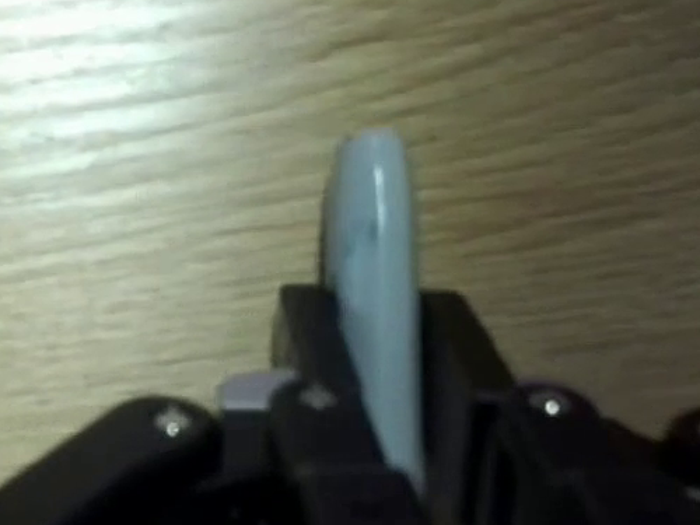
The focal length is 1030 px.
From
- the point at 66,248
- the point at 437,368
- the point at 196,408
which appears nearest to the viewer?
the point at 196,408

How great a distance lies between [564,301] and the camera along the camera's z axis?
204mm

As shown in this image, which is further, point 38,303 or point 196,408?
point 38,303

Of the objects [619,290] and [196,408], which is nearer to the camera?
[196,408]

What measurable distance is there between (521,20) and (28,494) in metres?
0.142

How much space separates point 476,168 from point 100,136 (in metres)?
0.072

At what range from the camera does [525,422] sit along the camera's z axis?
0.130 metres

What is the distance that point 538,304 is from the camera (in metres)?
0.203

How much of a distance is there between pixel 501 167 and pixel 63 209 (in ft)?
0.273

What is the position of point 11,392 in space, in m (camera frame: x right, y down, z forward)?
(-0.061, 0.024, 0.179)

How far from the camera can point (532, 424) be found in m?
0.129

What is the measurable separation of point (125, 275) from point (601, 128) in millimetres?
95

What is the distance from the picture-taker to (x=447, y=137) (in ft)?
0.661

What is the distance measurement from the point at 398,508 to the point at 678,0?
0.485 feet

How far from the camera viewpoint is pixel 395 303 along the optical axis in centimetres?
16.2

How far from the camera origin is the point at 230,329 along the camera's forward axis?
189mm

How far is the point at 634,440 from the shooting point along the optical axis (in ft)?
0.448

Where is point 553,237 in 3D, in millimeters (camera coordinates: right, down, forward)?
(37, -5, 204)

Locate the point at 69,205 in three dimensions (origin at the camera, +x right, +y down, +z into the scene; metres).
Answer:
(-0.052, -0.011, 0.184)

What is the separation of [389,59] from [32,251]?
7.7 centimetres

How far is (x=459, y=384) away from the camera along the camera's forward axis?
14.9cm

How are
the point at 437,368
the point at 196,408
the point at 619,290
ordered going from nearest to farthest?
1. the point at 196,408
2. the point at 437,368
3. the point at 619,290

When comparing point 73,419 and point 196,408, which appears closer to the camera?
point 196,408
